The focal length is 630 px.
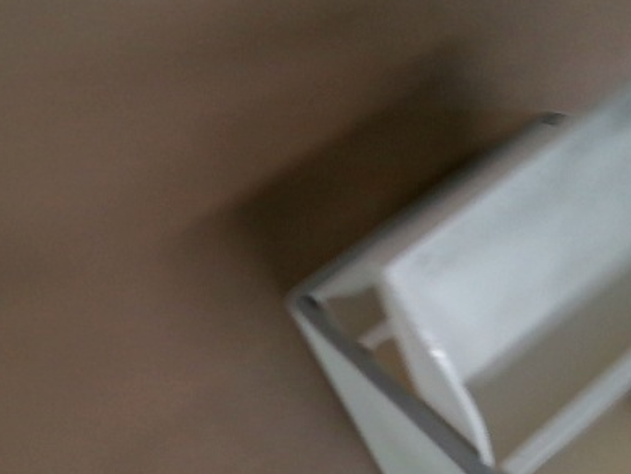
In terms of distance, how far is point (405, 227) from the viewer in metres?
0.499

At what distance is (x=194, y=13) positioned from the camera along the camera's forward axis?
0.355 meters

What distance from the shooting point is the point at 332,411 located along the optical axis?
57.2 cm

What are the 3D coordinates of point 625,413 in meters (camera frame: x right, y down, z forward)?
(0.177, 0.101, 0.352)

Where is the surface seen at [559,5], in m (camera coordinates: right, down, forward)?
(0.189, -0.178, 0.512)

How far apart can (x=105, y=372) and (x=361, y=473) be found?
337 mm

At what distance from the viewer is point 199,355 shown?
0.455m

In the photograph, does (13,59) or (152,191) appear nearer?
(13,59)

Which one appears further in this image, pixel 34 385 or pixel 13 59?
pixel 34 385

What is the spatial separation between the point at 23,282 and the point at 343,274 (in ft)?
0.742

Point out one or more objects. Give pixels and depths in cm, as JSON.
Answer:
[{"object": "drawer", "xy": [533, 282], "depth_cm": 41.9}]

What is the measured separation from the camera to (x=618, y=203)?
0.432m

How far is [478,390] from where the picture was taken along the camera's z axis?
0.385 m

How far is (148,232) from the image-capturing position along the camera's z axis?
0.392 metres

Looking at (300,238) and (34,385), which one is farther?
(300,238)

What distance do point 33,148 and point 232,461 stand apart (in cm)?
31.7

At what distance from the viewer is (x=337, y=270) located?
0.480 meters

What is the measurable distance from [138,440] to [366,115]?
29.1 centimetres
